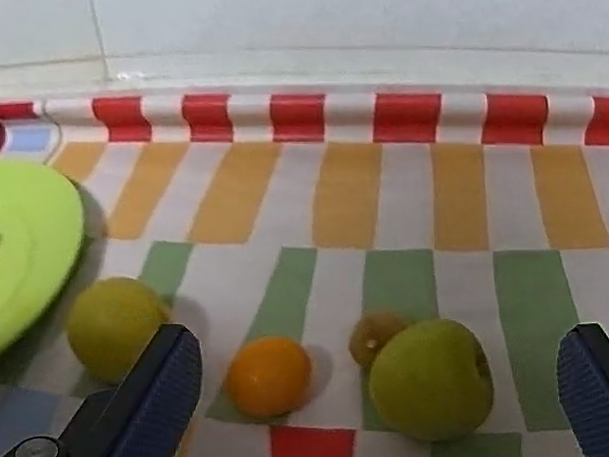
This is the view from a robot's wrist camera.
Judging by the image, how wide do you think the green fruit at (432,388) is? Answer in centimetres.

Around 4.7cm across.

